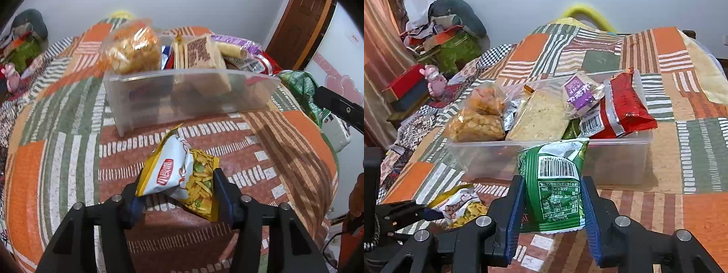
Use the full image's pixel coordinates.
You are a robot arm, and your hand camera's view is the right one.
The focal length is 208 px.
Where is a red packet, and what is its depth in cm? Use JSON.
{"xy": [624, 108], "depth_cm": 18.6}
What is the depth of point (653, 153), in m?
0.239
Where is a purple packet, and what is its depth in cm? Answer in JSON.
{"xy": [580, 93], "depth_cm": 20.9}
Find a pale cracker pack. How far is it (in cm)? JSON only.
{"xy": [540, 118], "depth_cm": 23.7}
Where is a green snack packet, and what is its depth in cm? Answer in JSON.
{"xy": [556, 185], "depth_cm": 11.2}
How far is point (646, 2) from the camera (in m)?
1.176
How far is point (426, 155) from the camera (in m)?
0.419
